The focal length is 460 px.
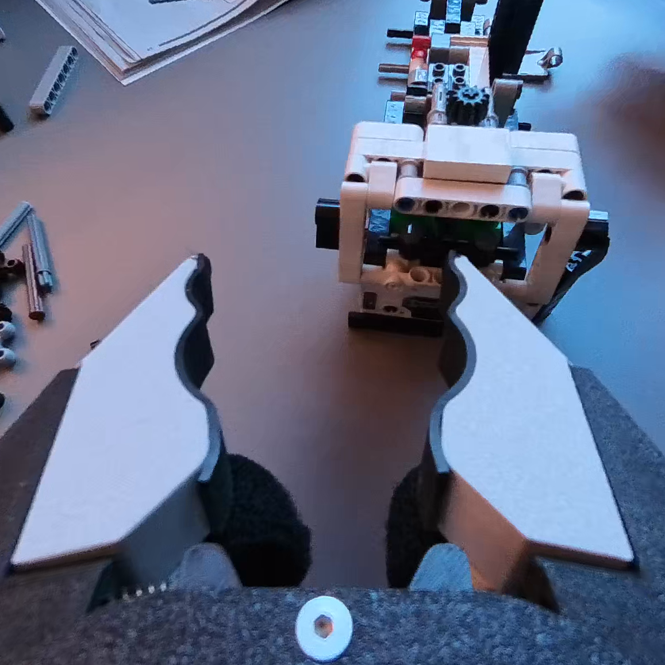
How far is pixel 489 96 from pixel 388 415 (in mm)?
117

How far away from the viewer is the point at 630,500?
69 mm

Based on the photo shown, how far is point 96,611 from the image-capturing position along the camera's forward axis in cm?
5.7

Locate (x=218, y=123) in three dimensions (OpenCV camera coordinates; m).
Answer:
(-0.060, -0.112, 0.239)

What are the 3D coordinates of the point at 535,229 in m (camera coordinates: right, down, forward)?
(0.068, -0.035, 0.153)

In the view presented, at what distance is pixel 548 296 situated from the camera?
15.2 cm

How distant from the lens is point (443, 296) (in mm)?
135

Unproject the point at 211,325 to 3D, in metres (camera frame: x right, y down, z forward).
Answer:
(-0.049, -0.004, 0.188)

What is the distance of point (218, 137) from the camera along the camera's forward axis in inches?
9.24

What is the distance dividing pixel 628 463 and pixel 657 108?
0.242 metres

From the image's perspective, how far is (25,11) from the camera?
11.49 inches

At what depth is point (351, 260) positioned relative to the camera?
0.152m

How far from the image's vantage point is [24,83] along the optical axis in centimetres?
26.0

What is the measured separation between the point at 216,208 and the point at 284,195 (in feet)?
0.106

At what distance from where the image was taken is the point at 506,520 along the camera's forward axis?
66 millimetres

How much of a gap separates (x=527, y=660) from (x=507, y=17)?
0.207 metres
